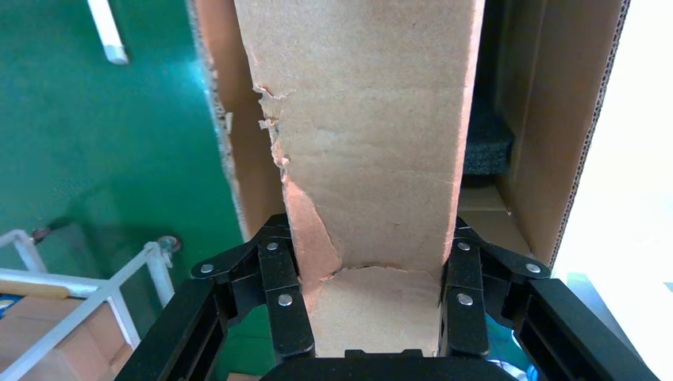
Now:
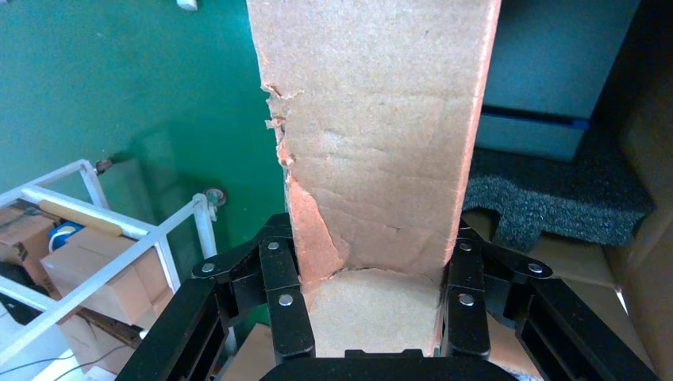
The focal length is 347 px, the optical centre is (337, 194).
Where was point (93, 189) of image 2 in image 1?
[30, 259]
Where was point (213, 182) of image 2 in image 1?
[165, 229]
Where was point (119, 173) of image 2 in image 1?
[59, 239]
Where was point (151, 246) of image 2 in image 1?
[104, 301]
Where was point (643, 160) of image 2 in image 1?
[503, 111]
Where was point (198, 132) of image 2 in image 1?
[142, 181]
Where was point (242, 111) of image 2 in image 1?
[184, 152]
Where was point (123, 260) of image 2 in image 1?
[72, 320]
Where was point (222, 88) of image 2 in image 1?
[161, 133]
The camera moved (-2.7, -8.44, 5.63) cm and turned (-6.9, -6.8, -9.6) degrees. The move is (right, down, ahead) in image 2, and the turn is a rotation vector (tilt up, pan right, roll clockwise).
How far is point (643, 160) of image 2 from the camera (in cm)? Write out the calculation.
Match in image 1: (503, 111)
Lens distortion: small
Without the rotation = (503, 111) rotated by (6.9, 6.8, 9.6) degrees = (580, 94)
Parallax in y = 94 - 160 = -66 px
Pixels from centre = 94 - 194 = -100 px
Depth = (focal length × move down - pixels from centre × move ahead) / parallax = (347 × (-8.44) - (-100) × 5.63) / (-66) = (-2928.68 - (-563)) / (-66) = -2365.68 / (-66) = 35.8 cm
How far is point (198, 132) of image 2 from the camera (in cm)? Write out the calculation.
Match in image 1: (142, 181)
Lens distortion: small
Without the rotation = (142, 181) rotated by (6.9, 6.8, 9.6) degrees = (198, 113)
Parallax in y = 113 - 132 = -19 px
Pixels from centre = 113 - 194 = -81 px
Depth = (focal length × move down - pixels from centre × move ahead) / parallax = (347 × (-8.44) - (-81) × 5.63) / (-19) = (-2928.68 - (-456.03)) / (-19) = -2472.65 / (-19) = 130.1 cm
